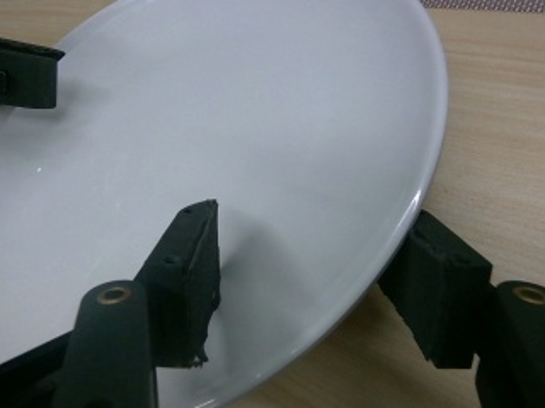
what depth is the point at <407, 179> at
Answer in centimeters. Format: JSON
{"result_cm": 8.5}
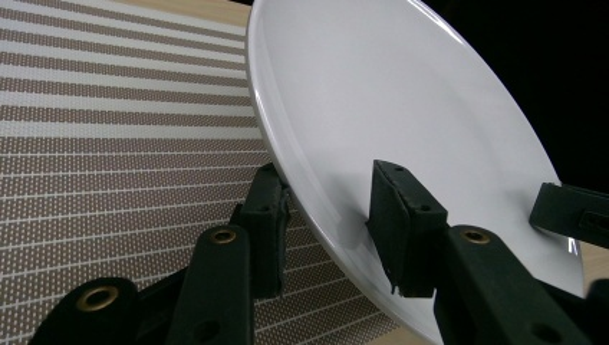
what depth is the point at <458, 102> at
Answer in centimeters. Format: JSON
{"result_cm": 19.1}
